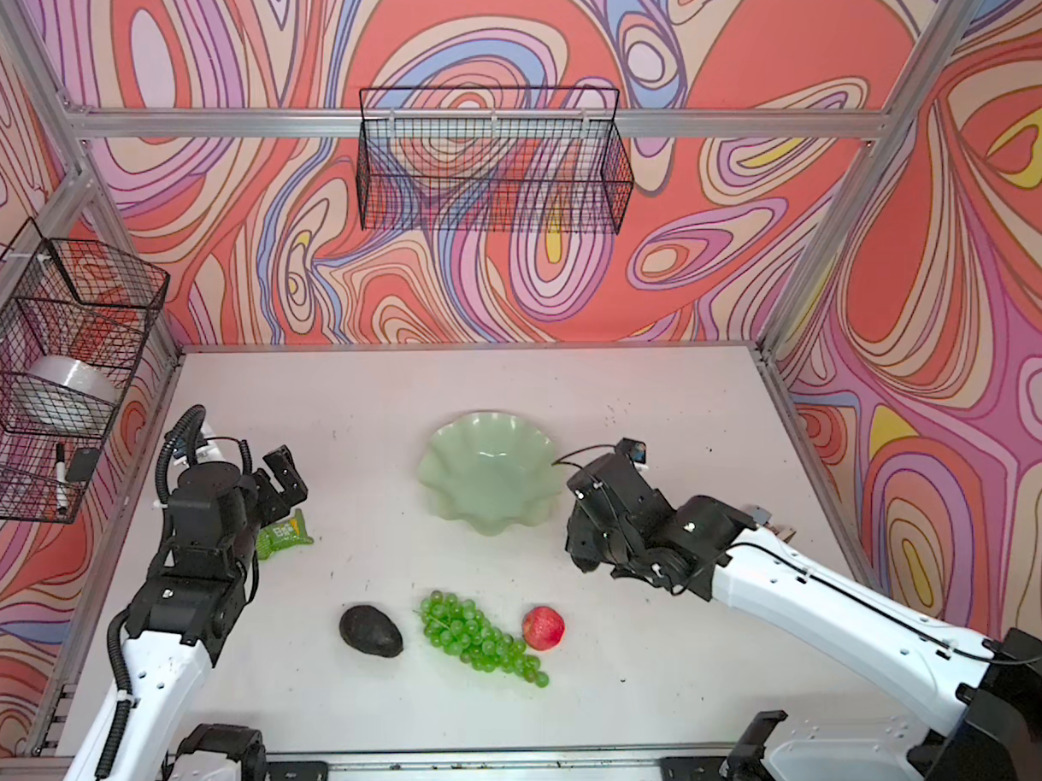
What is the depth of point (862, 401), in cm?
101.6
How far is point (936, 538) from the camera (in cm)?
86.0
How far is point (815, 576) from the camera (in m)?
0.500
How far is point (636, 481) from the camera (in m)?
0.619
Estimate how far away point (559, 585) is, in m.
0.929
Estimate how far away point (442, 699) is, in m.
0.826
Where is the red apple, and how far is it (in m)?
(543, 626), 0.834 m
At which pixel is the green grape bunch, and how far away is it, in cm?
(455, 624), 82.7 cm
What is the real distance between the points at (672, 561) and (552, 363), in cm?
74.3
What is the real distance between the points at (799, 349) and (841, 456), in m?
0.236
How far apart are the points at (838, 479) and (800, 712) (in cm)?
55.3
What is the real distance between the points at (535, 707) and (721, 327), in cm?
84.1
